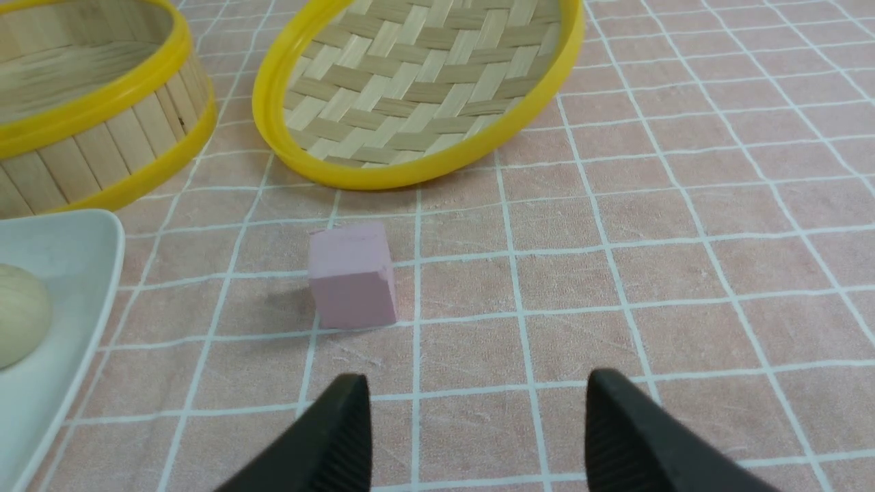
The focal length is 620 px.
Suppose a robot drags the plate located at column 65, row 247 a little to the right. Relative to the image, is that toward the centre or away from the centre?
[A] toward the centre
[B] away from the centre
[A] toward the centre
With sorted(objs, key=lambda o: o.x), would the plate located at column 65, row 247 appear after or before a detection at the image's centre column?
[A] after
[B] before
[B] before
